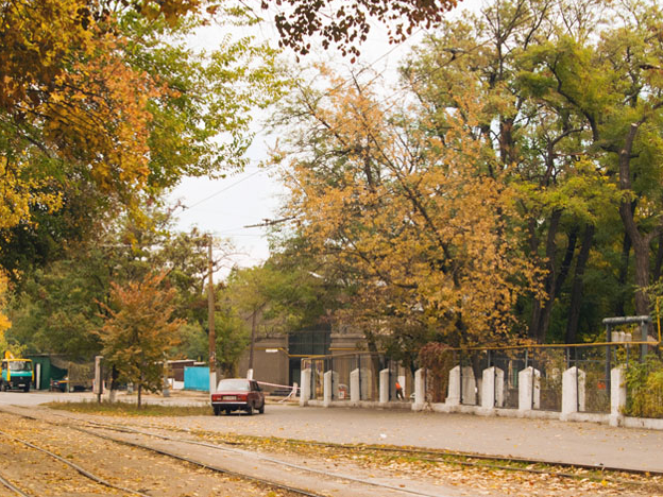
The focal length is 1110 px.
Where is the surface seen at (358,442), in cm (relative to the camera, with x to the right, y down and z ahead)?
(64, 462, 2626)

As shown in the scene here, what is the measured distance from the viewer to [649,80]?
47779mm

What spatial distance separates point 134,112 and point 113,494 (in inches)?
214

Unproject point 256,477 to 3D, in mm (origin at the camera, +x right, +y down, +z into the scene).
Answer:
(-1221, 3733, 17880)

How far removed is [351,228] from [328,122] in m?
4.24

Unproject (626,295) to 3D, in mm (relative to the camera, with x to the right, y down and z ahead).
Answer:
(14780, 2393, 56123)

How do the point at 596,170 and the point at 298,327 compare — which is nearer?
the point at 596,170

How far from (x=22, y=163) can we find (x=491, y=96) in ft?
94.5

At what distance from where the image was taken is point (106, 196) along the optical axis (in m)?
28.6

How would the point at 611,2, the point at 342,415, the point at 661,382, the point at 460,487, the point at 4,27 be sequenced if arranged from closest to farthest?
the point at 4,27, the point at 460,487, the point at 661,382, the point at 342,415, the point at 611,2

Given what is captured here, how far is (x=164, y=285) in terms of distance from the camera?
62.9 meters

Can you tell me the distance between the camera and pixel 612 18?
163 ft

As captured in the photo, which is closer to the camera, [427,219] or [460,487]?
[460,487]

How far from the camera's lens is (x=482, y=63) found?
5121 cm

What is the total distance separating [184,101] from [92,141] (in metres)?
8.15

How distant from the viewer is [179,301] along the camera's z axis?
205 feet

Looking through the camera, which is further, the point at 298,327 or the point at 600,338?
the point at 298,327

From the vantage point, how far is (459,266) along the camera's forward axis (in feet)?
136

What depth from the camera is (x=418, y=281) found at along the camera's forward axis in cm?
4111

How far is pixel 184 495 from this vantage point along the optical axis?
15446mm

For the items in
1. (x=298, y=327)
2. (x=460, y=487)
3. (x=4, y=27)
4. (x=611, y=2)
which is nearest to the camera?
(x=4, y=27)

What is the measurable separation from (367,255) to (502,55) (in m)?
13.4

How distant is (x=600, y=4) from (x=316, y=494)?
3854 cm
